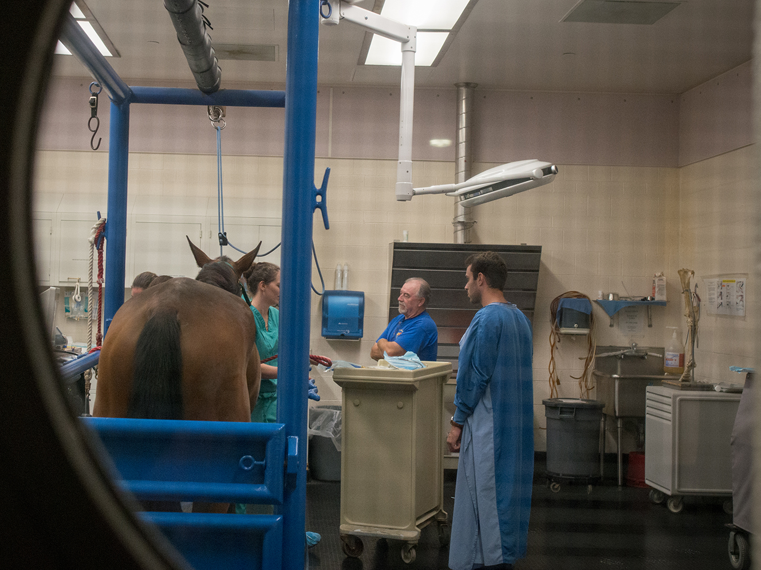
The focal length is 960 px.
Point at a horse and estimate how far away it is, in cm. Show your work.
Pixel: (182, 351)
Edge pixels: (146, 504), (258, 243)
Size in pixels = sqrt((258 - 146)**2 + (504 - 243)**2) = 284 px
Real size ~ 113.8 cm
Depth = focal length * real size / size in pixels = 960 * 113.8 / 284 = 384.7 cm
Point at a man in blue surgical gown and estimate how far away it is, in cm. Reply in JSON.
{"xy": [491, 443], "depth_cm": 496.5}
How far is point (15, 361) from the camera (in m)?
1.92
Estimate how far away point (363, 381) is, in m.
5.63
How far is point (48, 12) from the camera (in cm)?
191.7
